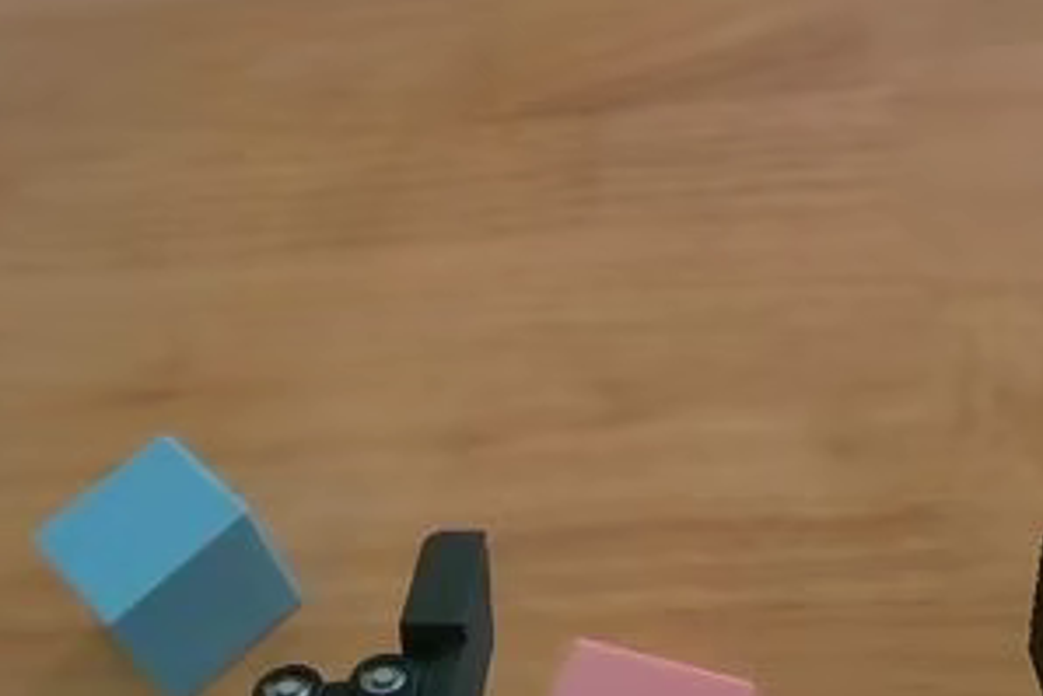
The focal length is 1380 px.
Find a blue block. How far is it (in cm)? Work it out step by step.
Pixel: (159, 543)
Edges: (101, 480), (247, 650)
Apparent size = √((247 − 101)² + (650 − 480)²) = 224 px
True size ≈ 4.2 cm
Distance from the camera = focal length × true size / apparent size = 1380 × 4.2 / 224 = 25.9 cm
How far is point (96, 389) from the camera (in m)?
0.319
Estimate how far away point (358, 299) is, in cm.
32.8
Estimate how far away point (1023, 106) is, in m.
0.342
